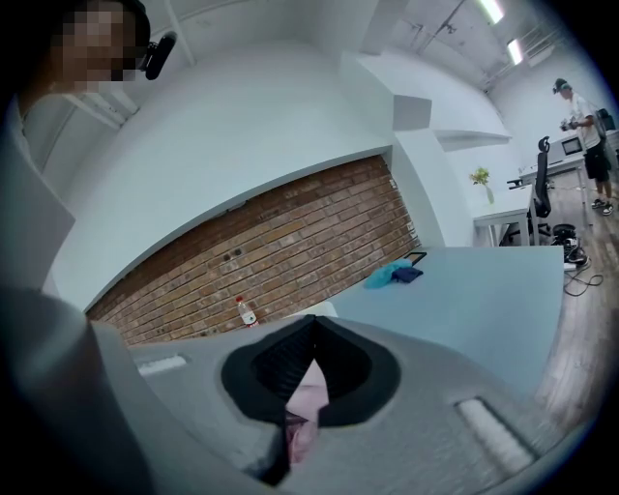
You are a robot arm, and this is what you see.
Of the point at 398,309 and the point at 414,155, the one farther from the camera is the point at 414,155.
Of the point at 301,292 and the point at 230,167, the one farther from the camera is the point at 301,292.
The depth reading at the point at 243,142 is 62.1 cm.
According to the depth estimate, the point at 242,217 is 74.5 cm from the camera.
